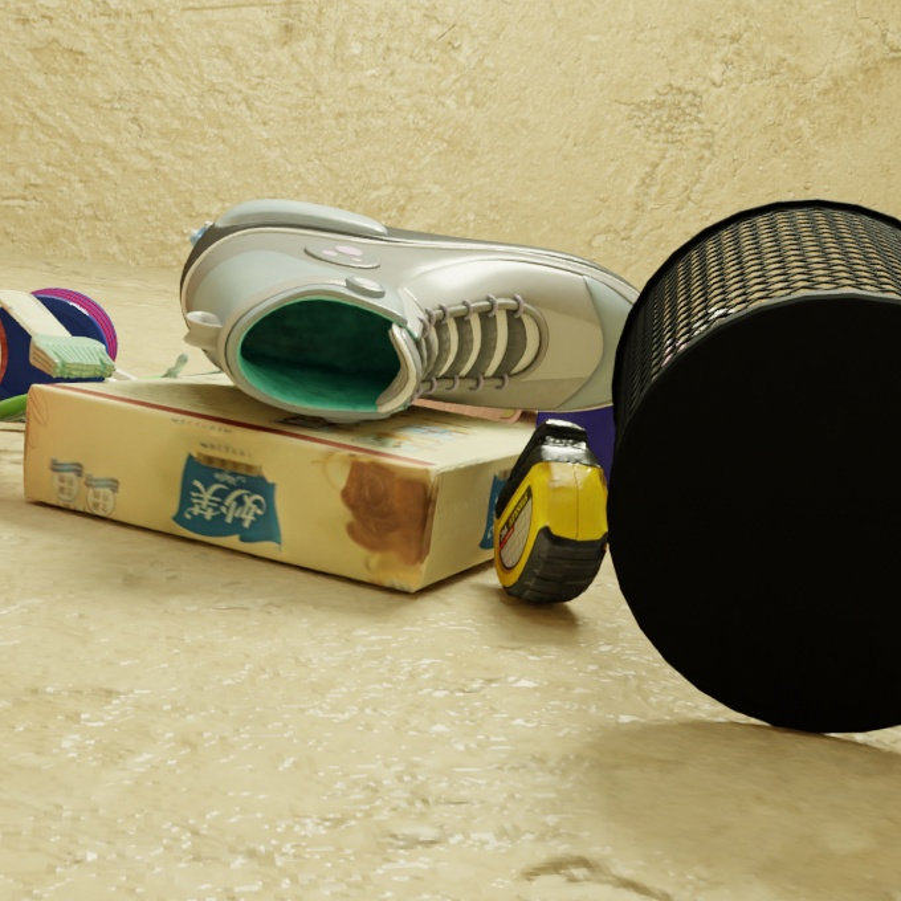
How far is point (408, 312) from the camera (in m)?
0.535
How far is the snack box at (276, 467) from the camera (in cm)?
57.9
